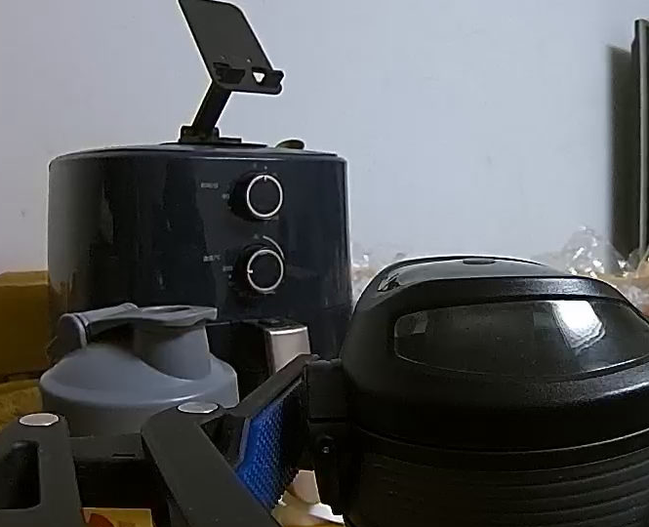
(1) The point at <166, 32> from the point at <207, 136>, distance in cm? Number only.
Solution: 40.5
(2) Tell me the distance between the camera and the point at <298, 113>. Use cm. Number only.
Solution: 107.8
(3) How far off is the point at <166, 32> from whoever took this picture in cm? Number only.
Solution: 94.7
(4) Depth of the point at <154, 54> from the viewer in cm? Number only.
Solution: 94.3
